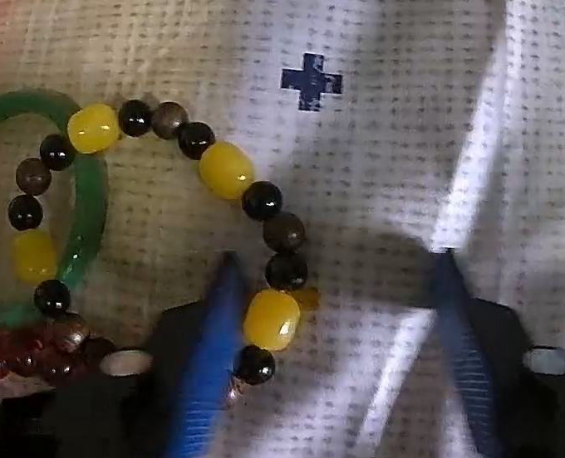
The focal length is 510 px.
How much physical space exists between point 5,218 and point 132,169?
4.7 centimetres

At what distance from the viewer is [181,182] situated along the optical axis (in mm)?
129

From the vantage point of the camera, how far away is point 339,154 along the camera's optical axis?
4.85 inches

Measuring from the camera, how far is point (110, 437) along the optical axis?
0.216 ft

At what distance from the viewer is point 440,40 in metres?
0.12

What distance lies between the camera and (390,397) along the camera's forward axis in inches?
4.37

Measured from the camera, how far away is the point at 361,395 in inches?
4.42

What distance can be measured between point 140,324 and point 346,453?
5.9 centimetres

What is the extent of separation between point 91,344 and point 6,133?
7.3 cm

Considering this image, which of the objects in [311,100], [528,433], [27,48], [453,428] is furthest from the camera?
[27,48]

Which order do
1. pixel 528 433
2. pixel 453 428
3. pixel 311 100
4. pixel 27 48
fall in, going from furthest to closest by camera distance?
pixel 27 48 → pixel 311 100 → pixel 453 428 → pixel 528 433

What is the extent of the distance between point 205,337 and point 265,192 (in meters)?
0.04

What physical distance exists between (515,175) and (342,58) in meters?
0.05

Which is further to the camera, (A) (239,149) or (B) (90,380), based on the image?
(A) (239,149)

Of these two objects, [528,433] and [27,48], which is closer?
[528,433]

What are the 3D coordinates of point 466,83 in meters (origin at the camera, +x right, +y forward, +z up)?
(0.047, 0.120, 0.036)

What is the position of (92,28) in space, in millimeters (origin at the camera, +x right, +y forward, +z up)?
(-62, 145, 60)

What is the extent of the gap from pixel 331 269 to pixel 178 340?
0.04 meters

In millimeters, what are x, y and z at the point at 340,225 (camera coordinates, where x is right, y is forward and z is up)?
(14, 120, 1)

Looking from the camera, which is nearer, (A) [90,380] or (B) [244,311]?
(A) [90,380]

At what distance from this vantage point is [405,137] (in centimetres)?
12.1

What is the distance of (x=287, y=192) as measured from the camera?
12.4cm

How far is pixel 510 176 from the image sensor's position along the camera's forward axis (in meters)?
0.11
